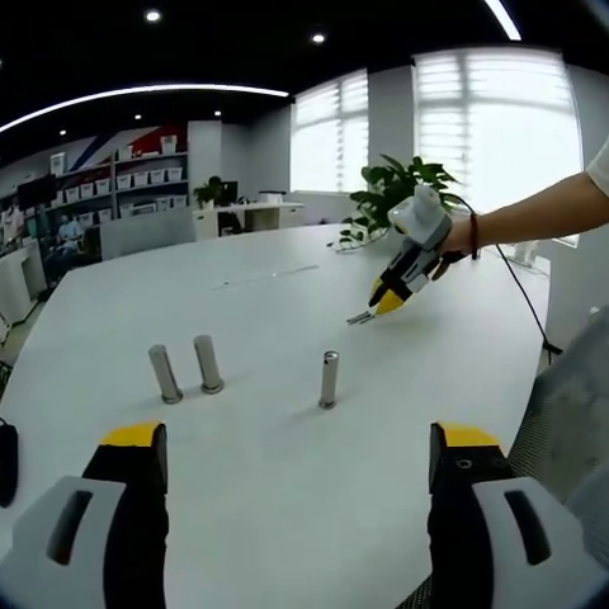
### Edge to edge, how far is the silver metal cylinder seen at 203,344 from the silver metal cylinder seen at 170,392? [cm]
2.5

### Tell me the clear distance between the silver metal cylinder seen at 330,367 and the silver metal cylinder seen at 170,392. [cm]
14.7

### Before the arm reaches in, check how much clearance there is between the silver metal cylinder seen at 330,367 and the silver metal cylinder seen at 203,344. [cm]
10.6

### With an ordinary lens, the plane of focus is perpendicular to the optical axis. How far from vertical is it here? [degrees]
25

